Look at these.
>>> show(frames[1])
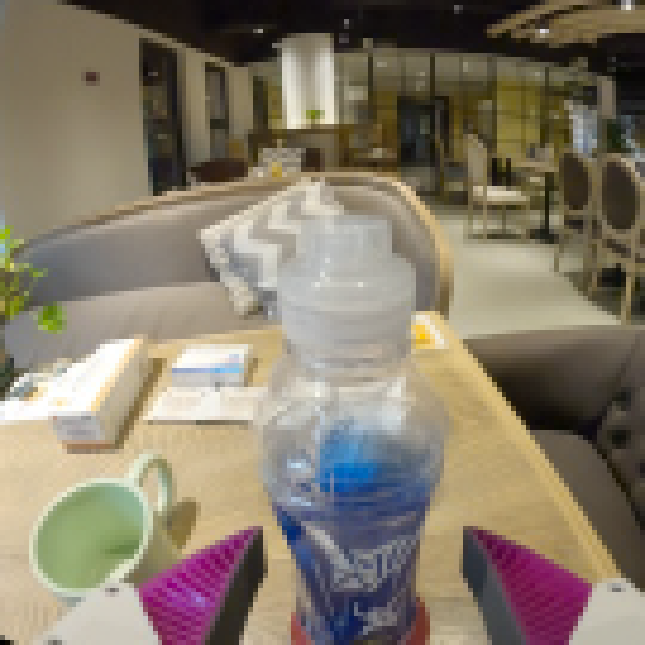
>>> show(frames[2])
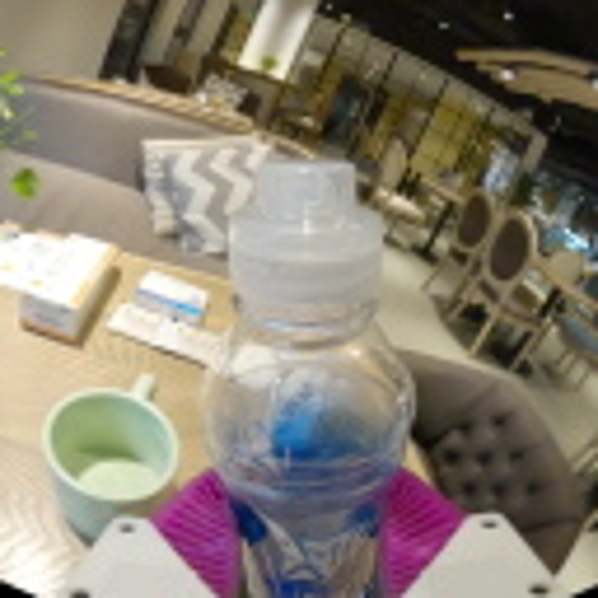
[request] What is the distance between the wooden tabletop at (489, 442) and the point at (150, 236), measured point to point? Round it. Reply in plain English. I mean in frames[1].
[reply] About 143 centimetres, straight-line.
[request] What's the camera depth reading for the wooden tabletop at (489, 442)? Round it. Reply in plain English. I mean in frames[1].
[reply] I'd estimate 37 centimetres.
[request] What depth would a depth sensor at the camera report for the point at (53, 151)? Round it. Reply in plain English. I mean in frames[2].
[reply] Maybe 128 centimetres.
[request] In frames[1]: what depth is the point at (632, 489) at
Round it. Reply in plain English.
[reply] Estimated at 54 centimetres.
